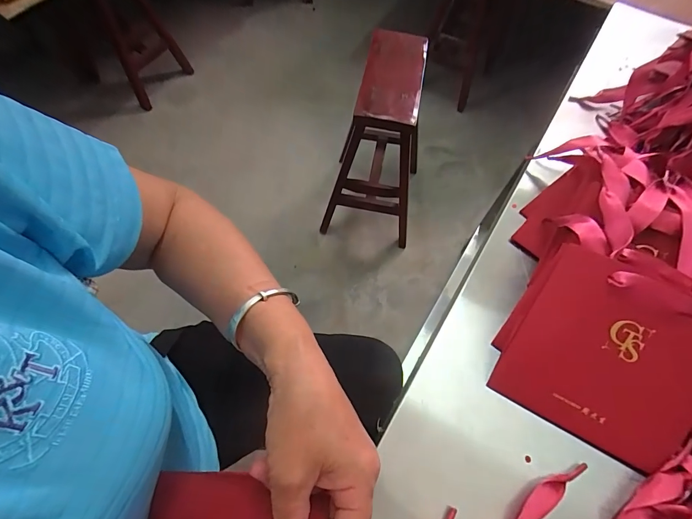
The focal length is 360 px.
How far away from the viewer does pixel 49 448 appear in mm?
167

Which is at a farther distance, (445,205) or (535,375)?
(445,205)

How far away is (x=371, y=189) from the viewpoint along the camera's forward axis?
115.3 cm

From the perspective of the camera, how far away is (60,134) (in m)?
0.218

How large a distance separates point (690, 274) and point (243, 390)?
49.3 centimetres

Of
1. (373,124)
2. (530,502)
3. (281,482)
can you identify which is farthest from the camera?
(373,124)

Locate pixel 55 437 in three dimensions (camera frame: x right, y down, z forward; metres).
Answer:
(-0.137, 0.084, 0.168)

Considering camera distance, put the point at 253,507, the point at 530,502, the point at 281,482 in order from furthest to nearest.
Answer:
the point at 530,502
the point at 253,507
the point at 281,482

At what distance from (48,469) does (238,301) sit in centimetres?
13.2

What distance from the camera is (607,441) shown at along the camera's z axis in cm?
28.8

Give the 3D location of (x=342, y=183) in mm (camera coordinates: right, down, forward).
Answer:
(-12, -250, 1171)

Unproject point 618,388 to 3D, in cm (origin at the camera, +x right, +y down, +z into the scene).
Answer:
(21.7, 10.3, 28.5)

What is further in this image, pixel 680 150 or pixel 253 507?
pixel 680 150

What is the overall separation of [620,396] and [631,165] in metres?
0.223

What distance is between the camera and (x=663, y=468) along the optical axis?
274mm

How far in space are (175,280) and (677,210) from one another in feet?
1.485

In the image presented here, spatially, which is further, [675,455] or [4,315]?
[675,455]

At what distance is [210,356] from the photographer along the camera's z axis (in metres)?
0.494

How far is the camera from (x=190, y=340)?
49.8 cm

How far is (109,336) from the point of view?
0.662 ft

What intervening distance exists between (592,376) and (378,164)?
4.351 feet

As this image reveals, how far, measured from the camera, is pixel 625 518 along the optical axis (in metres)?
0.263
